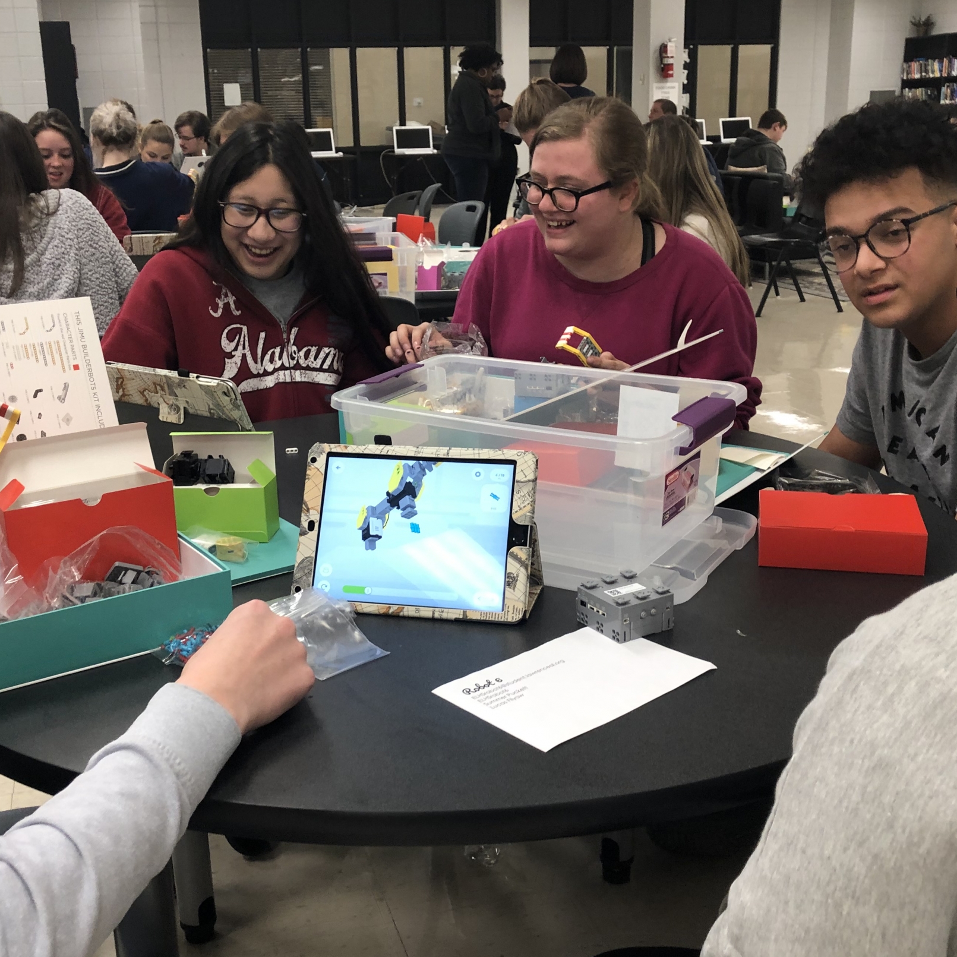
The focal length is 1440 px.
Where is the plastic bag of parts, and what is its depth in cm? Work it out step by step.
Pixel: (313, 634)
Opposite edges: (153, 654), (388, 654)
Size in the image = 388 − 153 = 235 px
True size ≈ 20.8 cm
Distance from the camera = focal length × true size / size in the image = 1440 × 20.8 / 235 = 127.5 cm
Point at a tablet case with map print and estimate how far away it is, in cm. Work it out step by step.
Pixel: (420, 531)
Opposite edges: (302, 516), (536, 543)
Size in the image = √((536 − 302)² + (543 − 516)²) = 236 px
True size ≈ 22.2 cm
Distance from the camera = focal length × true size / size in the image = 1440 × 22.2 / 236 = 135.5 cm
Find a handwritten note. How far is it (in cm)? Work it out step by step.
Pixel: (572, 687)
Opposite edges: (447, 702), (708, 663)
Size in the image = √((708 − 447)² + (702 − 663)²) = 264 px
True size ≈ 22.0 cm
Distance from the camera = focal length × true size / size in the image = 1440 × 22.0 / 264 = 120.0 cm
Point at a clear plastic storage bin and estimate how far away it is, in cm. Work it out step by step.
Pixel: (574, 442)
Opposite edges: (339, 391), (713, 486)
Size in the image = √((713 − 339)² + (486 − 391)²) = 386 px
True size ≈ 39.3 cm
Distance from the camera = focal length × true size / size in the image = 1440 × 39.3 / 386 = 146.6 cm
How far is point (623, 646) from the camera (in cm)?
126.3
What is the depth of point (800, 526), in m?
1.407
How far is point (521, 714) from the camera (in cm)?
115.4
